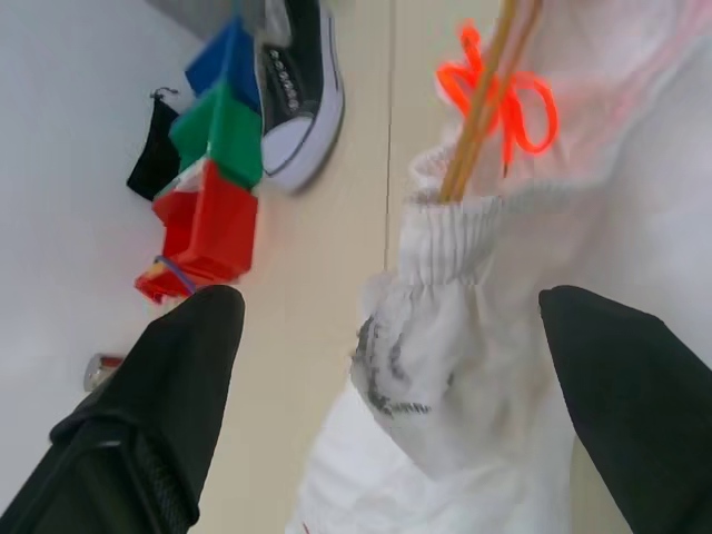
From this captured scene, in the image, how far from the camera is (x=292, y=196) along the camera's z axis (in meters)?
0.472

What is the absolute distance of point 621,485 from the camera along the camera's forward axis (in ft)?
0.240

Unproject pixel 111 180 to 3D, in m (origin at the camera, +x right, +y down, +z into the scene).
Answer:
(-0.329, -0.120, 0.589)

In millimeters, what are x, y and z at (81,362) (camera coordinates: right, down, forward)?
(-336, 115, 534)

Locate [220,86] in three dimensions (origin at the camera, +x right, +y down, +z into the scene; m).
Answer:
(-0.157, -0.216, 0.513)

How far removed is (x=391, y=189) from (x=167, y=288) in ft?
1.014

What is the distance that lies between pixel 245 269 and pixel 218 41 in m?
0.328

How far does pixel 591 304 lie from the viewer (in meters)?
0.086

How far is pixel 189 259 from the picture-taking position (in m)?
0.437

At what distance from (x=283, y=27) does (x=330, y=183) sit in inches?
8.72

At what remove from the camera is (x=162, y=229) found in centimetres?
62.2

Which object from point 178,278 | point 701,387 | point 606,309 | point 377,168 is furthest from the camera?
point 178,278

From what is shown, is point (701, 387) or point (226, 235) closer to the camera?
point (701, 387)

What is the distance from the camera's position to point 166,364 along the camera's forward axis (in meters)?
0.067

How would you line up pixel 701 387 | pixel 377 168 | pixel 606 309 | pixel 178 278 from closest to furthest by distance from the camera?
1. pixel 701 387
2. pixel 606 309
3. pixel 377 168
4. pixel 178 278

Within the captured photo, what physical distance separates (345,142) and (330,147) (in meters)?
0.021

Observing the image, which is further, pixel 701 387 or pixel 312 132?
pixel 312 132

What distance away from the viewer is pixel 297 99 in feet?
1.442

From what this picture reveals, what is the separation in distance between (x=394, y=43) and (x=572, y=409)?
416mm

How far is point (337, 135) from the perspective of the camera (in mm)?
444

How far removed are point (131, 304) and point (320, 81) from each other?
0.381 m

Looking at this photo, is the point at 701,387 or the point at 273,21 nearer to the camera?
the point at 701,387

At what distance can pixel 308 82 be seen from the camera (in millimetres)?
449
